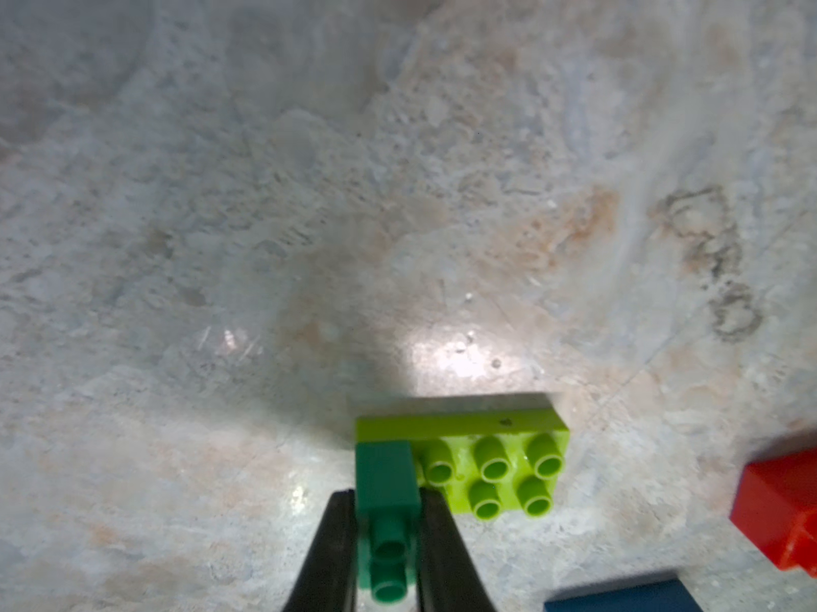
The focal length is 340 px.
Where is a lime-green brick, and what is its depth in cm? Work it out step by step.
Position in the image: (487, 455)
Endpoints: (461, 397), (466, 512)
Apparent size = √((466 − 461)² + (512 − 397)²) = 115 px
Real size ≈ 3.4 cm
Depth = focal length × real size / apparent size = 340 × 3.4 / 115 = 10.1 cm
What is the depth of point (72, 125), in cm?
6.8
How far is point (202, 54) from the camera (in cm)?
6.5
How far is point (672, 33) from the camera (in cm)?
6.9
